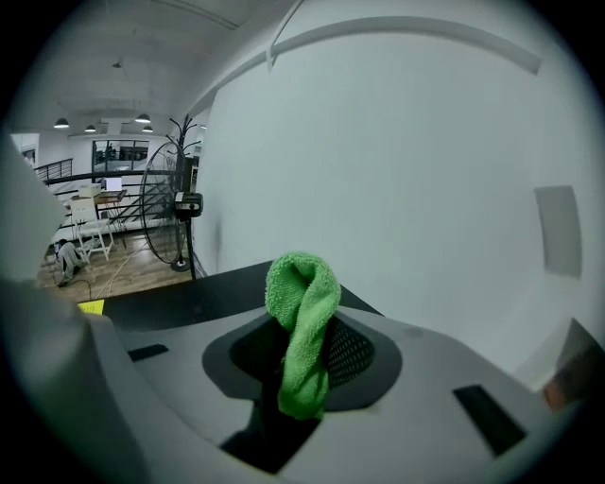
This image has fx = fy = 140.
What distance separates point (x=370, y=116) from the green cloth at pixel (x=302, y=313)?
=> about 0.542 metres
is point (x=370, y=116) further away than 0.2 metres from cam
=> yes
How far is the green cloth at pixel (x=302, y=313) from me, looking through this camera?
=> about 0.083 metres
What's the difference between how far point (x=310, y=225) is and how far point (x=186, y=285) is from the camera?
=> about 0.396 metres
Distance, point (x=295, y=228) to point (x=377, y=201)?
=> about 0.326 metres
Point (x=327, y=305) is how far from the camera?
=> about 0.080 metres
